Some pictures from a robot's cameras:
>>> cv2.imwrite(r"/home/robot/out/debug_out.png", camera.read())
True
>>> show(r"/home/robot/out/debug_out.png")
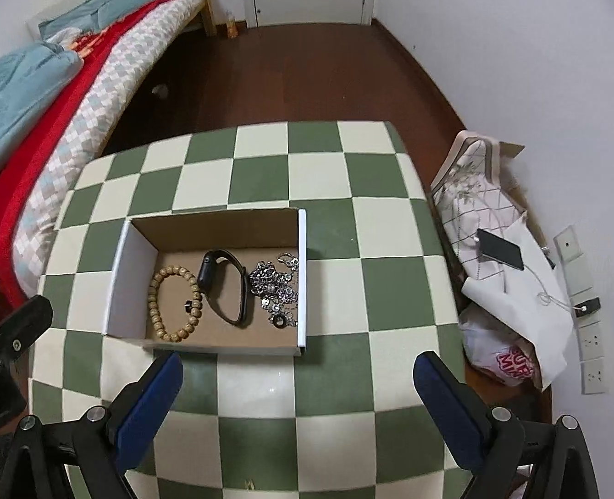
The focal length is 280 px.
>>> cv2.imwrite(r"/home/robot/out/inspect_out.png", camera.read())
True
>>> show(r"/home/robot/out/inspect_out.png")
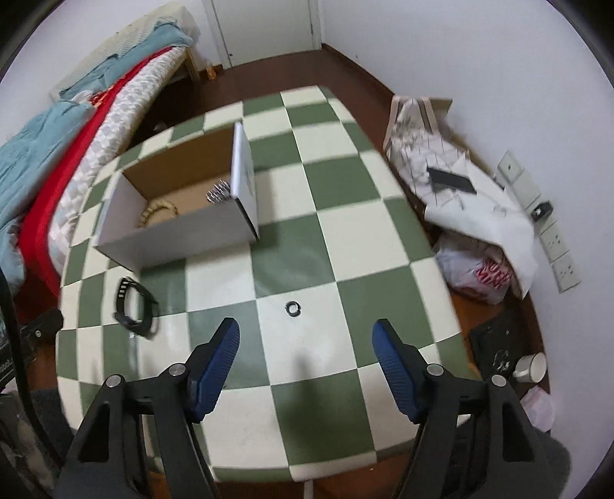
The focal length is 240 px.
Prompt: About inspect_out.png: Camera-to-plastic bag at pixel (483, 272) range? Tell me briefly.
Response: About 477 mm.

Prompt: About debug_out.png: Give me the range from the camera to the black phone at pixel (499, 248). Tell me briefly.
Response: About 576 mm.

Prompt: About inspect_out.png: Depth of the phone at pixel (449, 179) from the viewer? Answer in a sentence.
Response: It's 541 mm away.

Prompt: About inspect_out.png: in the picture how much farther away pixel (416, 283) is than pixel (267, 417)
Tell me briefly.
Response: Close to 37 mm.

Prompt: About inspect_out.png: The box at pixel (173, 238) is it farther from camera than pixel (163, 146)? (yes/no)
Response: no

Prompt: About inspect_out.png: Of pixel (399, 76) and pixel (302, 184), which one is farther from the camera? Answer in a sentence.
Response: Pixel (399, 76) is more distant.

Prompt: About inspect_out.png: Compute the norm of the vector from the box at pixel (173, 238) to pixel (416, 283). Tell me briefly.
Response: About 237 mm, straight-line.

